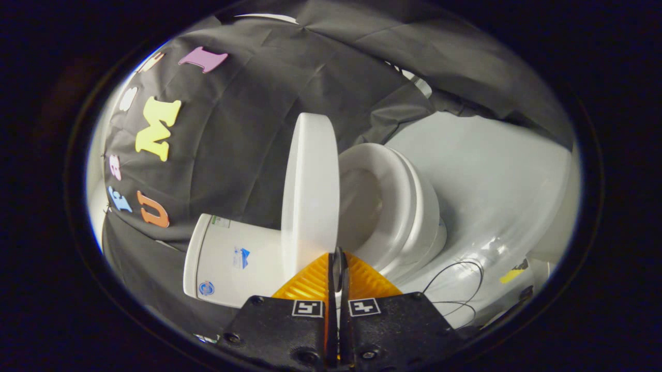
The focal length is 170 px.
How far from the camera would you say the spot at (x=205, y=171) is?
~75.7 centimeters

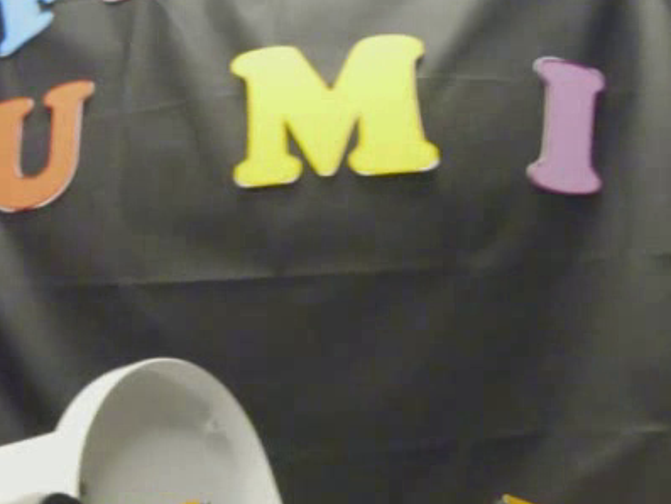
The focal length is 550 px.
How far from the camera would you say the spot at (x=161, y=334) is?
~110.3 centimeters

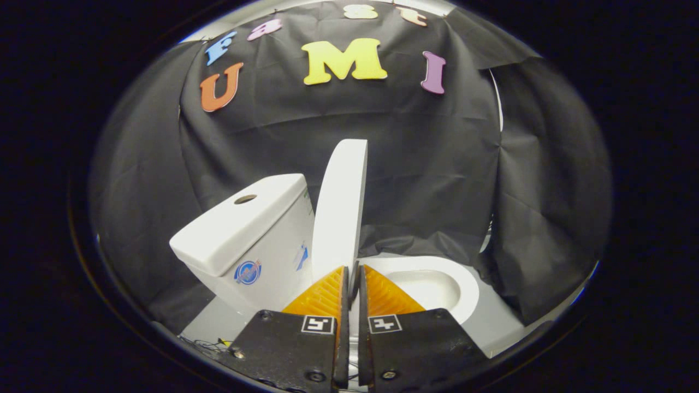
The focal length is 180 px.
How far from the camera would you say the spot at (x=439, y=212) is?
~103.7 centimeters

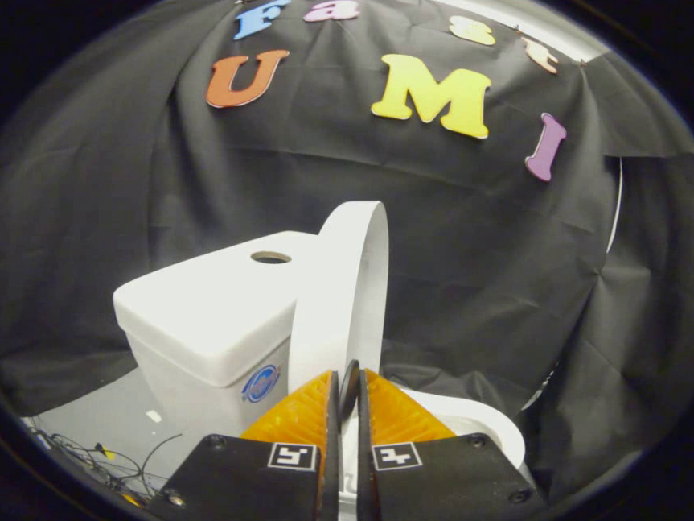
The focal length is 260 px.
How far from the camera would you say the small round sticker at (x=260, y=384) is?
~17.0 centimeters

